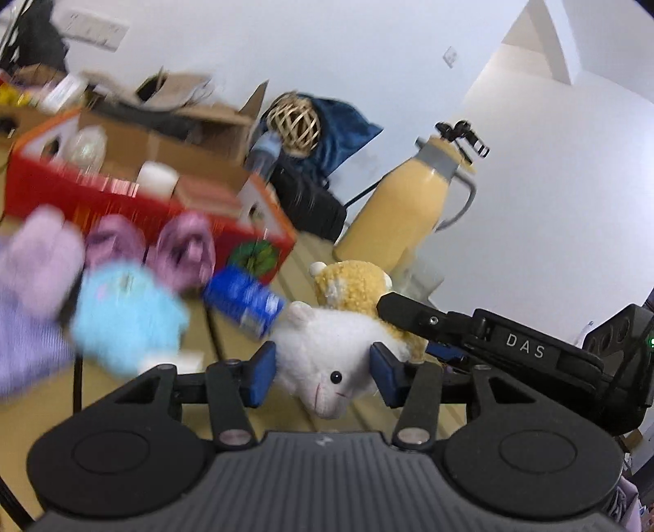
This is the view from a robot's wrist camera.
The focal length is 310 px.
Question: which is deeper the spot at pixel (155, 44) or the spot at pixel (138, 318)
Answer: The spot at pixel (155, 44).

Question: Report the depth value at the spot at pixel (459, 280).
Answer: 79.0 inches.

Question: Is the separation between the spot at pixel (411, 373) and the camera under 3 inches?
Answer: No.

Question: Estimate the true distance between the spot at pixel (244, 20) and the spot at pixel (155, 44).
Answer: 11.2 inches.

